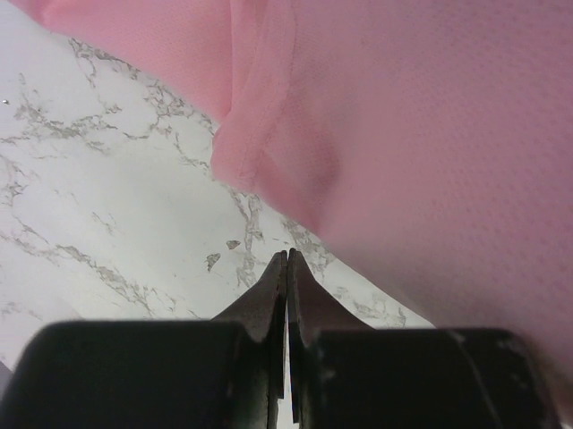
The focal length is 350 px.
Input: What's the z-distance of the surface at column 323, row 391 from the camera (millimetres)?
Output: The camera is 34mm from the surface at column 323, row 391.
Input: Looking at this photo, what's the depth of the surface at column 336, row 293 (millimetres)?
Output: 182mm.
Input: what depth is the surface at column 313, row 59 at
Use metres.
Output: Looks like 0.137m.
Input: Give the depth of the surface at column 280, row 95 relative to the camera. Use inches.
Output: Somewhere near 5.9in.
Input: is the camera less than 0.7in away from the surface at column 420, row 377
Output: no
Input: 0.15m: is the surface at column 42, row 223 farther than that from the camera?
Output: yes
